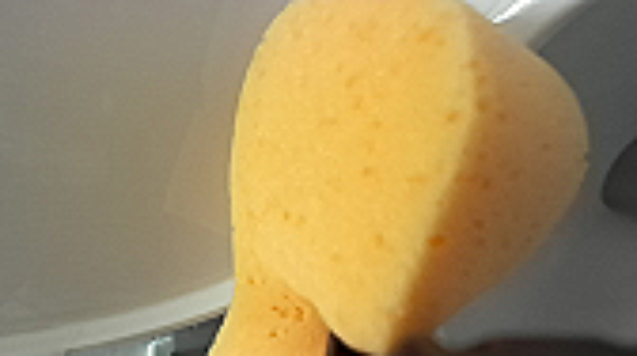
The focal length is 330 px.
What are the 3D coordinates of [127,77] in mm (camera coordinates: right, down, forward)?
(-86, -49, 155)

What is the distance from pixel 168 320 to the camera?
0.211m

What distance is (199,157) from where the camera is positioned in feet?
0.615

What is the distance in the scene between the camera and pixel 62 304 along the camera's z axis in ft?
0.640

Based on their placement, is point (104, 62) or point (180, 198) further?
point (180, 198)

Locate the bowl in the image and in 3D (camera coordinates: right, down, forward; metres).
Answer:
(115, 142), at (-0.099, -0.020, 0.168)

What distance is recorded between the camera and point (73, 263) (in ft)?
0.621

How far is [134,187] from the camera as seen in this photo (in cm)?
18.4

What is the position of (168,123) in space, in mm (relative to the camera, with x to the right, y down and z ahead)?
(-74, -30, 173)

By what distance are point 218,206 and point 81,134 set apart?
0.080 metres

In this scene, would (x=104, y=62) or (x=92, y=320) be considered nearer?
(x=104, y=62)

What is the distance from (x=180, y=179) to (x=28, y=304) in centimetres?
11.2

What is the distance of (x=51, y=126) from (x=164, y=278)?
11.0 centimetres

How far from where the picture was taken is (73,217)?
0.180 meters

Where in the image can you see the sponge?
[381, 191]

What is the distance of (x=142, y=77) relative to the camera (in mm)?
158

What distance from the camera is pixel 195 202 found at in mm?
200
